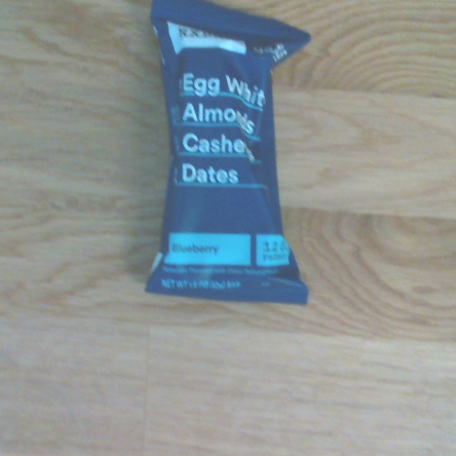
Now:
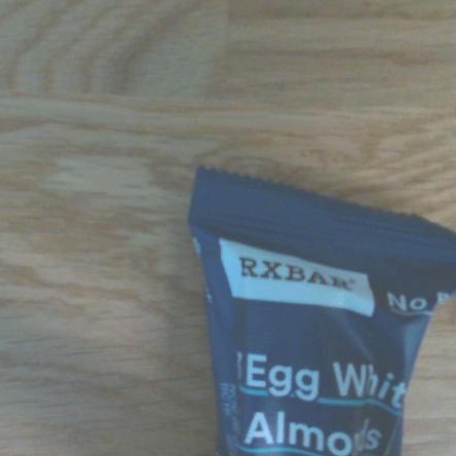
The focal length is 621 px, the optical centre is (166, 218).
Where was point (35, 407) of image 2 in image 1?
[59, 122]
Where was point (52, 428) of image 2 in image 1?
[69, 134]
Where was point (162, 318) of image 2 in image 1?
[131, 76]
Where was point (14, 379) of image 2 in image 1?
[47, 106]
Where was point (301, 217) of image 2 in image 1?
[207, 11]
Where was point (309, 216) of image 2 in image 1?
[211, 11]
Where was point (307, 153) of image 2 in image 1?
out of view
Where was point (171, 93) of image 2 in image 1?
out of view
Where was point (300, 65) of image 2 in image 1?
out of view
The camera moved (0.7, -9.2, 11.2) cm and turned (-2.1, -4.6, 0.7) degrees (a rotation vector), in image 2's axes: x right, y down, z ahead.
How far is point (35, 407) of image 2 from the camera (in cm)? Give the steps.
Match in image 1: (59, 122)
Lens distortion: small
With the camera's turn undone = (59, 122) rotated by (2.1, 4.6, -0.7) degrees = (108, 101)
Parallax in y = 101 - 407 = -306 px
Pixels from centre = 101 - 218 = -117 px
Depth = (focal length * move down - pixels from centre * move ahead) / parallax = (621 * (-9.2) - (-117) * 11.2) / (-306) = (-5713.2 - (-1310.4)) / (-306) = -4402.8 / (-306) = 14.4 cm
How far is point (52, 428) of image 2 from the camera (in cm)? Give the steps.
Match in image 1: (69, 134)
Lens distortion: small
With the camera's turn undone = (69, 134) rotated by (2.1, 4.6, -0.7) degrees = (118, 112)
Parallax in y = 112 - 428 = -316 px
Pixels from centre = 112 - 218 = -106 px
Depth = (focal length * move down - pixels from centre * move ahead) / parallax = (621 * (-9.2) - (-106) * 11.2) / (-316) = (-5713.2 - (-1187.2)) / (-316) = -4526 / (-316) = 14.3 cm
